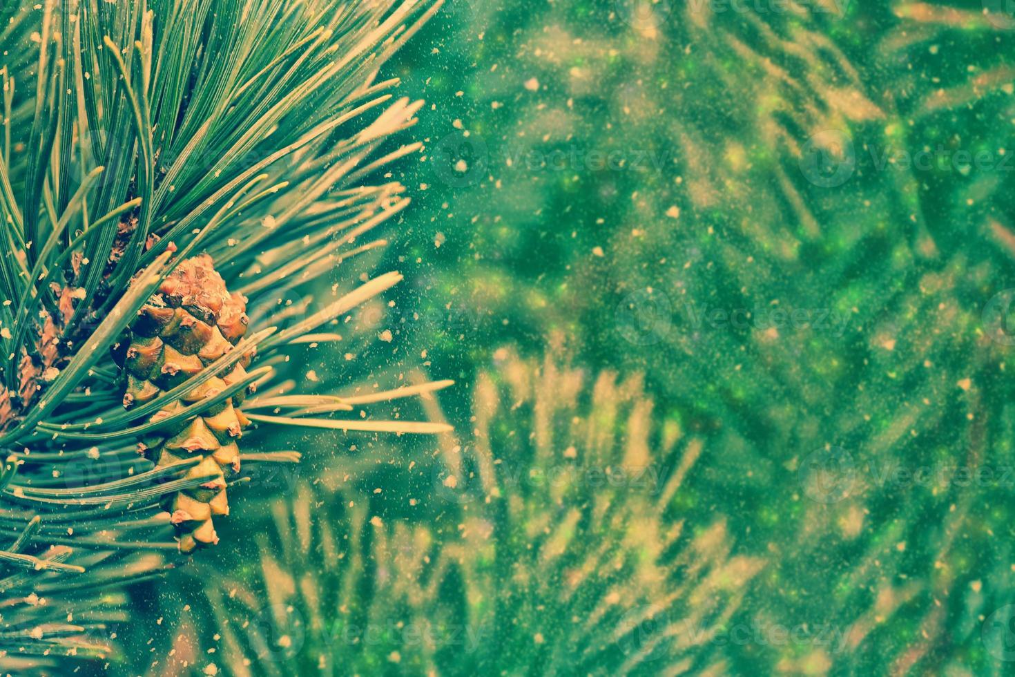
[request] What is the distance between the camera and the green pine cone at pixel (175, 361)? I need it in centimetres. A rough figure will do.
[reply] approx. 22 centimetres
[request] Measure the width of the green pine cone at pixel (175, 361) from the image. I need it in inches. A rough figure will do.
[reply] approx. 1 inch
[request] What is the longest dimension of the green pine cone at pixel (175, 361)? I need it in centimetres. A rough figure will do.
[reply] approx. 6 centimetres
